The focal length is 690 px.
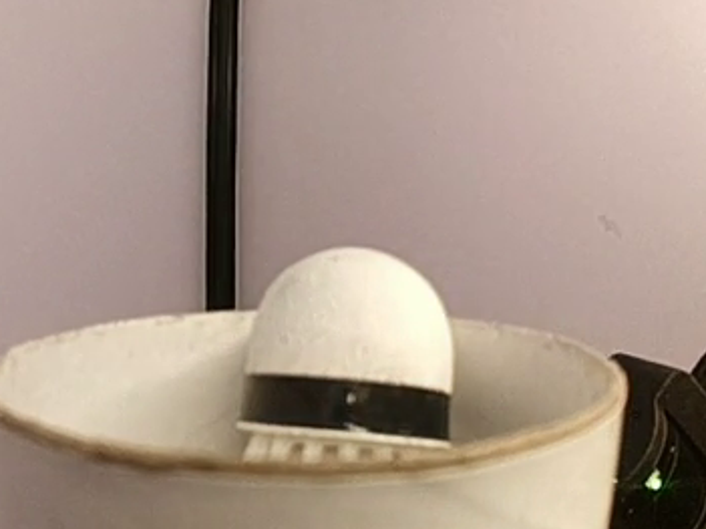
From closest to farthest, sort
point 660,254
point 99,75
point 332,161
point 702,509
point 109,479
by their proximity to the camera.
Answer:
1. point 109,479
2. point 702,509
3. point 660,254
4. point 99,75
5. point 332,161

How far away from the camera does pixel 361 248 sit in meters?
0.84

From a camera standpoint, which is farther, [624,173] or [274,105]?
[274,105]

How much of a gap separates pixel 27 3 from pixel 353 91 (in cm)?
39.7

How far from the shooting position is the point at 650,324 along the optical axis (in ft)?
2.18

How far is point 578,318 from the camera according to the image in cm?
70.5

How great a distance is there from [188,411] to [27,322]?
679mm

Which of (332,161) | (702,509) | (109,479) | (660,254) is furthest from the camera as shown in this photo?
(332,161)

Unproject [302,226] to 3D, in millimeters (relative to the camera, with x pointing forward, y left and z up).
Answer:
(881, 64, 49)

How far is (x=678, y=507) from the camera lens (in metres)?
0.23

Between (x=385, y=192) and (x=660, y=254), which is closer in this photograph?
(x=660, y=254)

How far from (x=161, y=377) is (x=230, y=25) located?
893mm

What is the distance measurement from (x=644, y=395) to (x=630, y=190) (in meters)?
0.48

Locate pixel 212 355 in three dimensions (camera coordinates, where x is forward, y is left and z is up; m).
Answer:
(0.089, 0.019, -0.012)

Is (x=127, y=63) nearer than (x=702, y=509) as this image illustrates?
No

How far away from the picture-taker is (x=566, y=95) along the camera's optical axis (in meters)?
0.69

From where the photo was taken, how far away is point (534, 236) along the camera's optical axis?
72.6 cm

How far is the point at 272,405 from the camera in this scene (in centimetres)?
7.4

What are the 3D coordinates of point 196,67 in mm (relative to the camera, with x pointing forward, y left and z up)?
(888, 207, 266)

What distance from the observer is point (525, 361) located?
0.08 meters

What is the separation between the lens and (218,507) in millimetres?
47

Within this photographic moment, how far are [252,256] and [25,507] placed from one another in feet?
2.89

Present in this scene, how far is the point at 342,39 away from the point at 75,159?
1.166ft
